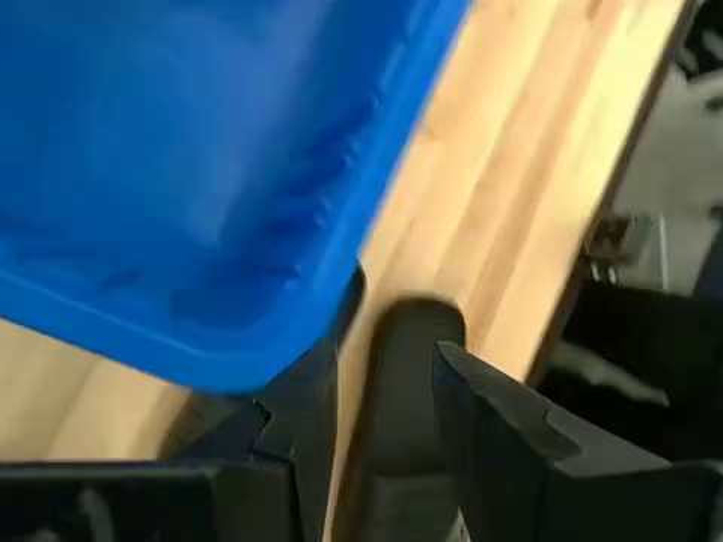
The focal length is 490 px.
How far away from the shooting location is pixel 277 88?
1.273 feet

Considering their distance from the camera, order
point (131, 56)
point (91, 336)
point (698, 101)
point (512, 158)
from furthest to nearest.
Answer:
point (698, 101) → point (512, 158) → point (131, 56) → point (91, 336)

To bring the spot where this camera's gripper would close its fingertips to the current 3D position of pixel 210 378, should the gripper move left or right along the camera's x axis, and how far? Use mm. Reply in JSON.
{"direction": "left", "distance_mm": 74}

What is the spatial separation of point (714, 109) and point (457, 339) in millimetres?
1294

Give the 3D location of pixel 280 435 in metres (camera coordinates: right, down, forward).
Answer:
(-0.011, 0.022, 0.063)

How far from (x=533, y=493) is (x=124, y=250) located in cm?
36.2

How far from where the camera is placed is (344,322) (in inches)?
16.67

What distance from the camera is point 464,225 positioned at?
47.3cm

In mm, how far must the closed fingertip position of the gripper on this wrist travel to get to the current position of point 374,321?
338

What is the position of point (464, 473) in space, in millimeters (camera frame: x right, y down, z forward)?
(18, 35, 85)

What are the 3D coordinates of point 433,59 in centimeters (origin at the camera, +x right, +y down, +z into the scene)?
(3.7, -11.0, 25.7)

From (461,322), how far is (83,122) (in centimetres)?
35.5

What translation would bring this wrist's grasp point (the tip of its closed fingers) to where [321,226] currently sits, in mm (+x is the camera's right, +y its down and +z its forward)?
(-25, -42, 130)

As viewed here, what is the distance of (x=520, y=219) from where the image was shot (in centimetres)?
49.3

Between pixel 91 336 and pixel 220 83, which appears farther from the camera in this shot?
pixel 220 83

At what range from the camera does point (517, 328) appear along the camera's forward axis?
19.65 inches

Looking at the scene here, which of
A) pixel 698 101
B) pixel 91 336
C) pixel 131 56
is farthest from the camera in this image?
pixel 698 101

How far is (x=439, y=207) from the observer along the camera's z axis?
0.460 metres

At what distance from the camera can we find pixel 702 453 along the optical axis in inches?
26.80

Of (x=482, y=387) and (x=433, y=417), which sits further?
(x=433, y=417)

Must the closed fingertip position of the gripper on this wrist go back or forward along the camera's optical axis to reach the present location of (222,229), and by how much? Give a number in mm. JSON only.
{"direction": "forward", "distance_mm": 271}

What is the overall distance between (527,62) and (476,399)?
0.485 metres

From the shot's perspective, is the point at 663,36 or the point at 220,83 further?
the point at 663,36

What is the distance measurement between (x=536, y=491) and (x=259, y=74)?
381 millimetres

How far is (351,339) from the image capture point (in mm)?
440

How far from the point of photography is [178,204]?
0.370 m
